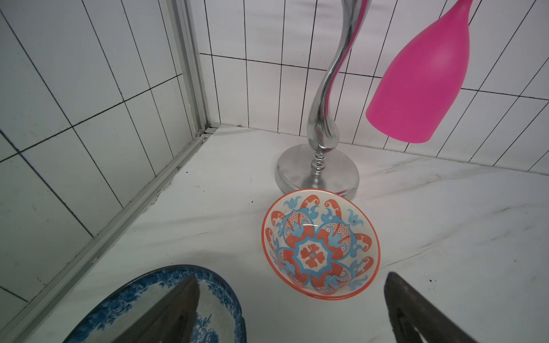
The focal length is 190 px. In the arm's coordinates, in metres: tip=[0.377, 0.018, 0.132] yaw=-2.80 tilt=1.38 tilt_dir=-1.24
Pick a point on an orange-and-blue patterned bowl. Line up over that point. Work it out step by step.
Orange-and-blue patterned bowl: pixel (321, 243)
Spot straight below the gripper: below the image
Offset right in the image ≈ 0.057 m
Offset up in the image ≈ 0.094 m
Image right, in the arm's axes = (cos(yaw), sin(yaw)) = (cos(-2.80), sin(-2.80)) = (-0.942, -0.335)
Image up, in the arm's axes = (-sin(yaw), cos(yaw)) = (0.335, -0.942)
Move = offset right · image right + offset up · image up = 0.057 · (-0.942, -0.335) + 0.094 · (0.335, -0.942) = (-0.022, -0.108) m
New position = tip + move = (0.377, 0.018) + (-0.022, -0.108) = (0.355, -0.090) m
Distance to move = √((-0.022)² + (-0.108)²) = 0.110 m
Lined up before the move (within 0.02 m)? 0.110 ≥ 0.02, so no
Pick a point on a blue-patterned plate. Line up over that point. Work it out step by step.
Blue-patterned plate: pixel (137, 306)
Spot straight below the gripper: below the image
Offset right in the image ≈ -0.109 m
Offset up in the image ≈ 0.014 m
Image right, in the arm's axes = (cos(yaw), sin(yaw)) = (cos(-2.80), sin(-2.80)) = (-0.942, -0.335)
Image up, in the arm's axes = (-sin(yaw), cos(yaw)) = (0.335, -0.942)
Move = offset right · image right + offset up · image up = -0.109 · (-0.942, -0.335) + 0.014 · (0.335, -0.942) = (0.107, 0.023) m
New position = tip + move = (0.377, 0.018) + (0.107, 0.023) = (0.484, 0.041) m
Distance to move = √(0.107² + 0.023²) = 0.109 m
Lined up before the move (within 0.02 m)? 0.109 ≥ 0.02, so no
